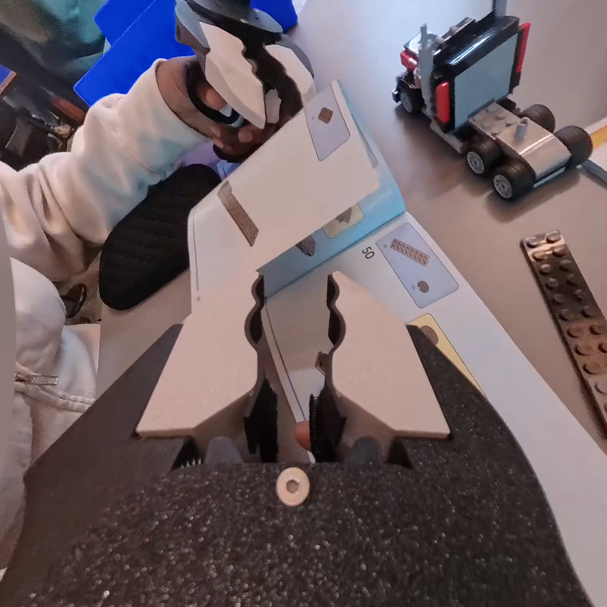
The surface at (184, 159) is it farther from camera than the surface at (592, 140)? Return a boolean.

true

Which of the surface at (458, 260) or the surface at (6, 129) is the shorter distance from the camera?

the surface at (458, 260)

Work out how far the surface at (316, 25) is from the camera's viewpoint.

311 mm

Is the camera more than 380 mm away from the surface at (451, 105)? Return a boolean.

false

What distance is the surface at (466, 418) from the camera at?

68 mm

